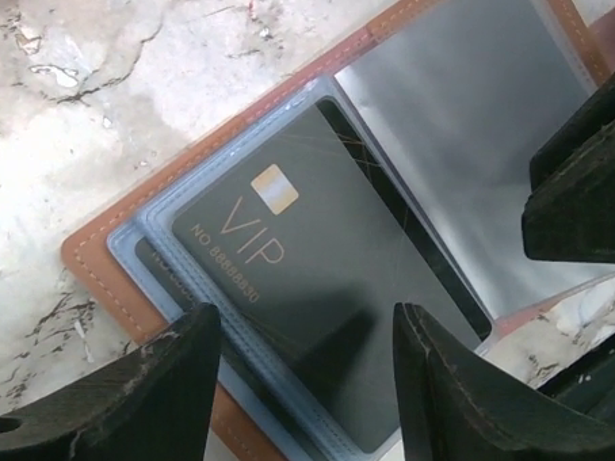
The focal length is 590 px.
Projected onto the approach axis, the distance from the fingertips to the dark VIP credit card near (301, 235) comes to 2cm.
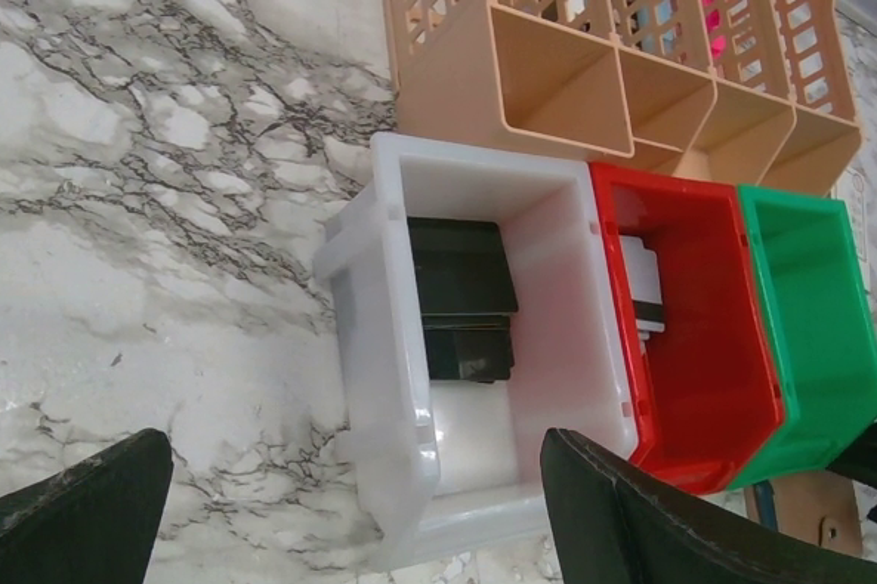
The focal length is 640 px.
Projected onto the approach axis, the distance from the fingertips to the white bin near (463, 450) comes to 10cm.
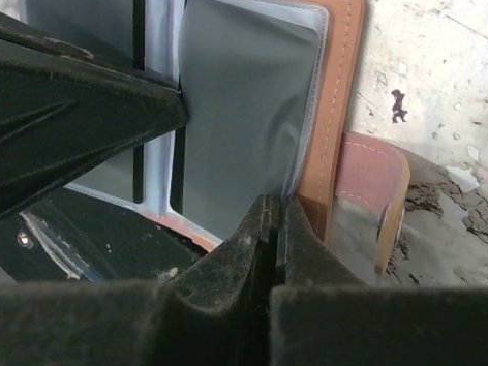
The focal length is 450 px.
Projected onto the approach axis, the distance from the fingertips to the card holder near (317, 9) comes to 3cm.
